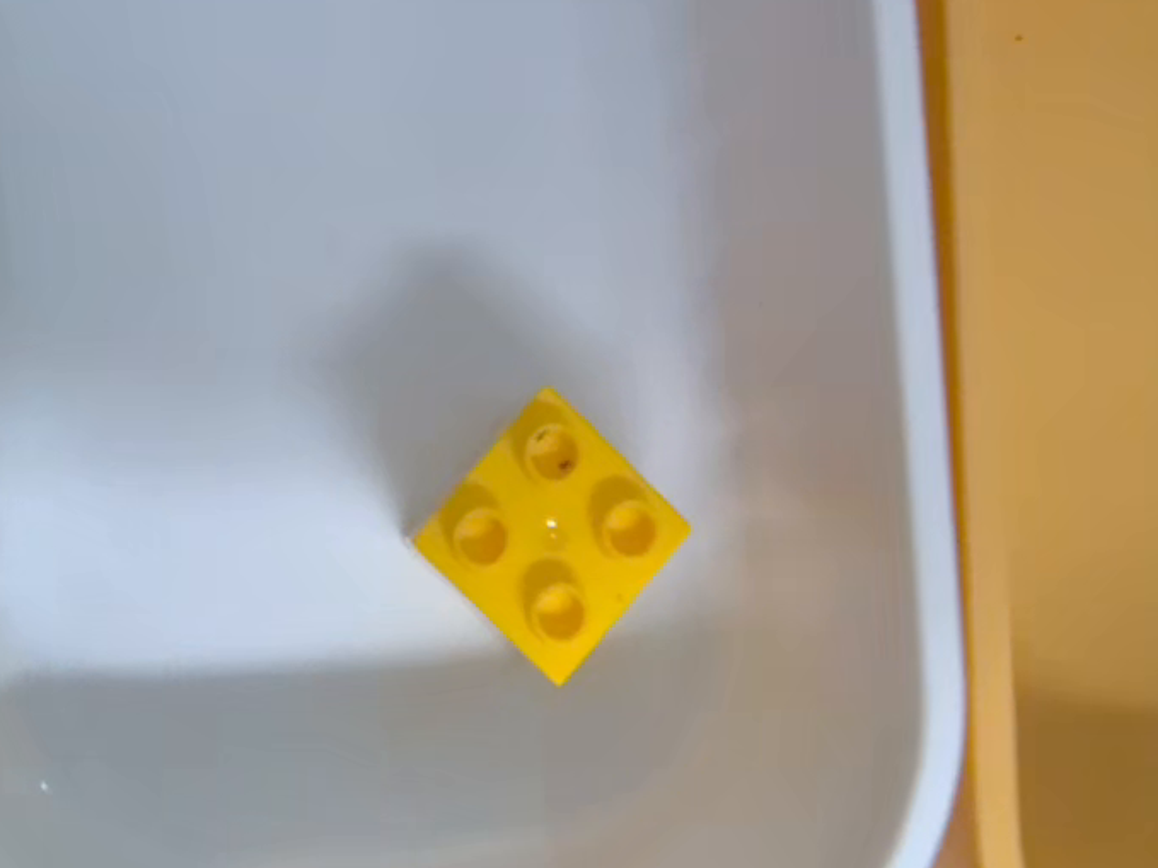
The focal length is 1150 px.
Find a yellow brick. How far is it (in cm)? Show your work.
Position in the image: (551, 536)
Edges: (476, 466), (628, 606)
Apparent span = sqrt((628 - 476)^2 + (606 - 466)^2) = 207 px
Real span: about 3.2 cm
Distance from the camera = focal length * real span / apparent span = 1150 * 3.2 / 207 = 17.8 cm
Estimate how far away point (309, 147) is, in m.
0.212
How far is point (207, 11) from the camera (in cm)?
21.0
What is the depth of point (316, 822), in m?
0.213
